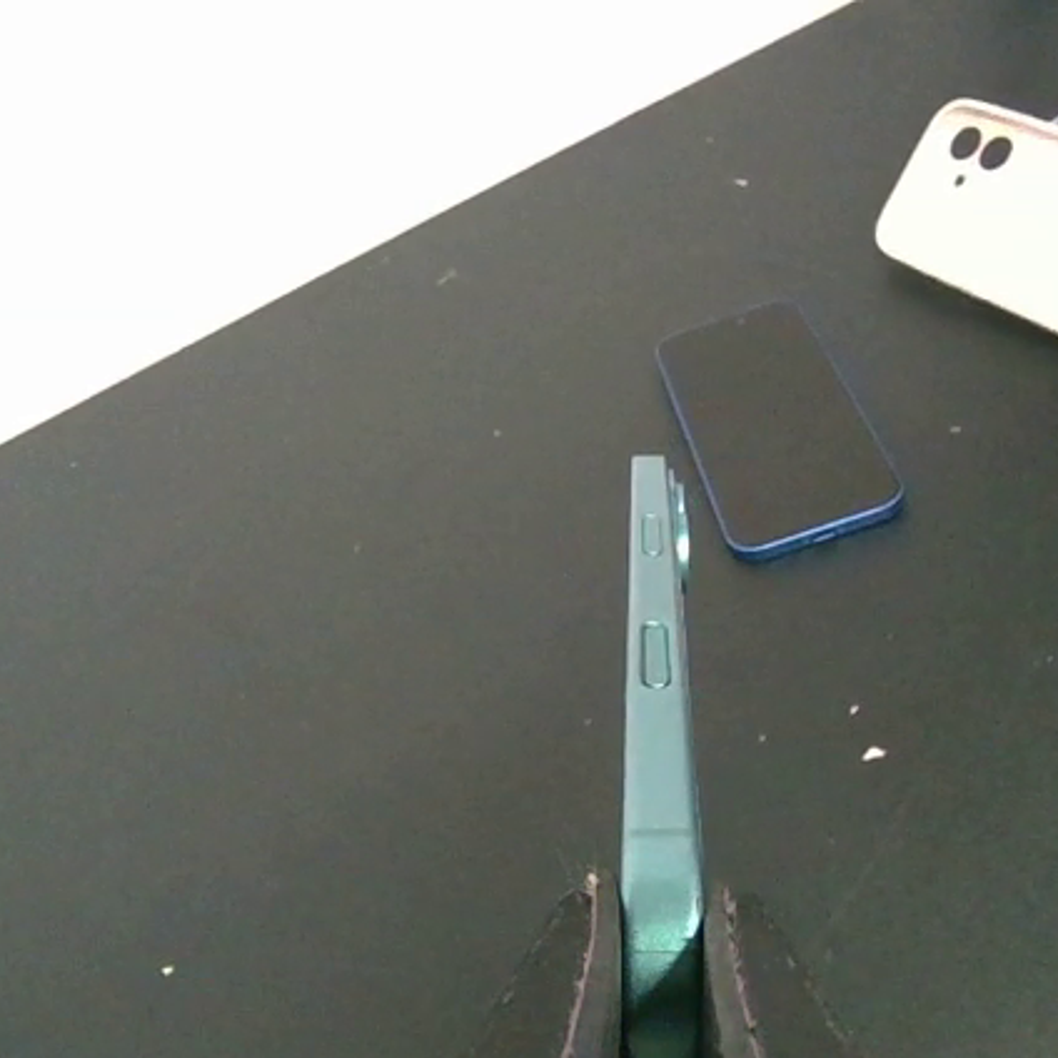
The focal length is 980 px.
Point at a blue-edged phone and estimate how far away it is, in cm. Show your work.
Position in the image: (794, 467)
Opposite edges: (695, 459), (854, 399)
Apparent span = √((854 − 695)² + (459 − 399)²) = 170 px
True span ≈ 7.1 cm
Distance = focal length × true span ÷ apparent span = 980 × 7.1 ÷ 170 = 40.9 cm
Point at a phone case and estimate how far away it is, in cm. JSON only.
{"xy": [999, 210], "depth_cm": 43.8}
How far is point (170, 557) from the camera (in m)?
0.455
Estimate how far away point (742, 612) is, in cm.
35.9
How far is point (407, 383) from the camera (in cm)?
50.4
